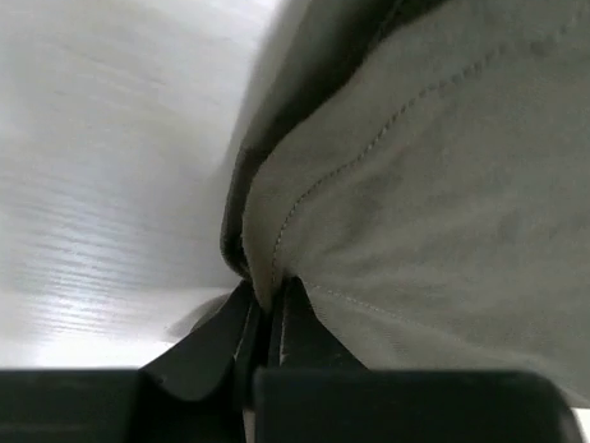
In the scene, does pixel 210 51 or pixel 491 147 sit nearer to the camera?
pixel 210 51

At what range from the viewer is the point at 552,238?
5.62 inches

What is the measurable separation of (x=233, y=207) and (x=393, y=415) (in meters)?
0.096

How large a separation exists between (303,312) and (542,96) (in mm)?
70

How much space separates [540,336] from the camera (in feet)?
0.611

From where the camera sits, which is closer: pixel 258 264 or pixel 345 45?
pixel 345 45

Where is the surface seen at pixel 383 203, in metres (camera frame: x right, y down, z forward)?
(0.022, -0.004, 0.125)

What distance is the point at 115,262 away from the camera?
0.441 feet

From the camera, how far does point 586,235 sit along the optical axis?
0.145m

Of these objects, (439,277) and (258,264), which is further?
(439,277)

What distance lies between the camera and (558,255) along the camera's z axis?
15.0 centimetres

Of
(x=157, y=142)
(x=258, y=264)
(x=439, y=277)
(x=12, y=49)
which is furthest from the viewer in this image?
(x=439, y=277)

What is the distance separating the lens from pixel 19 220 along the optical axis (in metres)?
0.116

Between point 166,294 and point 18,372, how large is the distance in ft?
0.387

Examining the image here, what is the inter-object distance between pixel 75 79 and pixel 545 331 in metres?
0.175

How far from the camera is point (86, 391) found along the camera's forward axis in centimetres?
3.3

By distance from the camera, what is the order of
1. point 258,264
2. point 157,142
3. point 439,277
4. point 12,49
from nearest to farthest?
point 12,49
point 157,142
point 258,264
point 439,277

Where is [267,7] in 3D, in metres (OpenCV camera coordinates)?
(-0.005, -0.038, 0.088)

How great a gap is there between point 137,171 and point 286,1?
0.162 feet

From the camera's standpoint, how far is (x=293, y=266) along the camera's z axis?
0.136 metres

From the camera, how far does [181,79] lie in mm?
96

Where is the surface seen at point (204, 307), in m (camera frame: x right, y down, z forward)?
(-0.029, 0.027, 0.160)

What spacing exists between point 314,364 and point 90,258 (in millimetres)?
77
